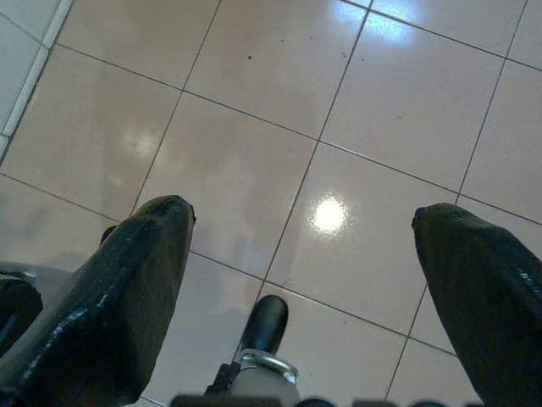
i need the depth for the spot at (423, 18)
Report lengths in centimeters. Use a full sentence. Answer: Relative to the camera, the spot at (423, 18) sits at a depth of 69.0 cm.
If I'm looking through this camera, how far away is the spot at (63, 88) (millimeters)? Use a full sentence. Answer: The z-distance from the camera to the spot at (63, 88) is 683 mm.
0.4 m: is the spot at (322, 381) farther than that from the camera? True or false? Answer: True
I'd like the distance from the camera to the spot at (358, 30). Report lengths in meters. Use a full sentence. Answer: Relative to the camera, the spot at (358, 30) sits at a depth of 0.697 m.
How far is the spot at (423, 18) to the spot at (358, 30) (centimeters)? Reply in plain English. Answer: Straight-line distance, the spot at (423, 18) to the spot at (358, 30): 13.0 cm.
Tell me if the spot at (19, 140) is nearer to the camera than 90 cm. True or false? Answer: True
